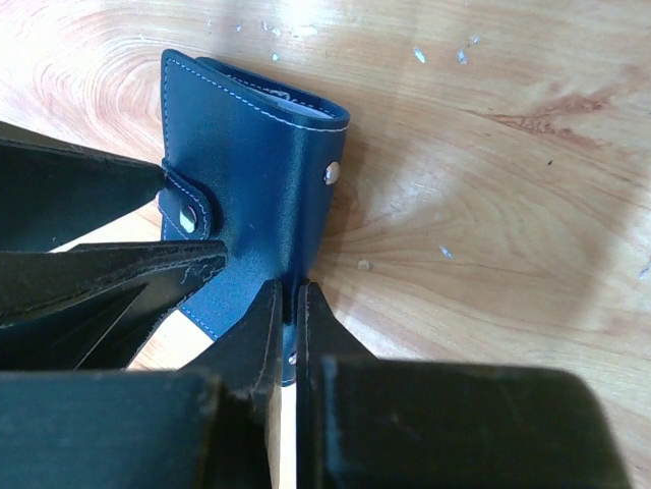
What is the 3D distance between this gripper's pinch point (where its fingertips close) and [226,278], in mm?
20

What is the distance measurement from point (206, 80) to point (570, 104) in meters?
0.098

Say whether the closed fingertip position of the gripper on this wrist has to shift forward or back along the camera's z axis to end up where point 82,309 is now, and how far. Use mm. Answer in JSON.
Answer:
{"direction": "back", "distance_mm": 46}

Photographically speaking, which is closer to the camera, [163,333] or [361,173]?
[361,173]

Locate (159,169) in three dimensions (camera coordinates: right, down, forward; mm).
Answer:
(-62, -28, 157)

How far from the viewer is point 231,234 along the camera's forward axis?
0.482 feet

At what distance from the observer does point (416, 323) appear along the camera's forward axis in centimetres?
14.2

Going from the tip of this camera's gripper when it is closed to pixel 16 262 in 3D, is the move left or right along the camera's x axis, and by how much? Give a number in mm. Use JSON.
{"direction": "left", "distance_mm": 42}

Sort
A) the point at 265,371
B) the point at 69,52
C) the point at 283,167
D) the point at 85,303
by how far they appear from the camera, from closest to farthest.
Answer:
the point at 265,371 < the point at 85,303 < the point at 283,167 < the point at 69,52

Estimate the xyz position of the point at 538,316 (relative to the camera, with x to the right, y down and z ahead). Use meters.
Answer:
(0.056, 0.019, 0.121)

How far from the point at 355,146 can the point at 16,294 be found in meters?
0.097

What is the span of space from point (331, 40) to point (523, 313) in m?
0.094

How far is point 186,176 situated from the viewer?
6.04 inches

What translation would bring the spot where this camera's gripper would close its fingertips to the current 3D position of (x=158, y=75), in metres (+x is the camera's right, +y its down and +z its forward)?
(-0.050, -0.086, 0.024)

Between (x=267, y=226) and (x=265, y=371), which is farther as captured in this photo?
(x=267, y=226)

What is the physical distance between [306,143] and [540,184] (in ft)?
0.194

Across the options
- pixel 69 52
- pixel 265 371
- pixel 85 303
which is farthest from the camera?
pixel 69 52

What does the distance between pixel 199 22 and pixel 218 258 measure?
0.281ft

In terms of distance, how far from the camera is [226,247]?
0.479 feet

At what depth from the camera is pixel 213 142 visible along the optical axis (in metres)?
0.139

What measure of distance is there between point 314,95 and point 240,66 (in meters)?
0.037

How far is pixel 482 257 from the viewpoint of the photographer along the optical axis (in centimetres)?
12.4

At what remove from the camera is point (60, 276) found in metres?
0.086

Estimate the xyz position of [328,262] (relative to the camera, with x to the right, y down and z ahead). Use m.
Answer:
(0.001, 0.006, 0.154)

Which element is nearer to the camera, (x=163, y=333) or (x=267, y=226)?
(x=267, y=226)

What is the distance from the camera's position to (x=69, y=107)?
0.214m

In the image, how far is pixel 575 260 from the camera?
0.368ft
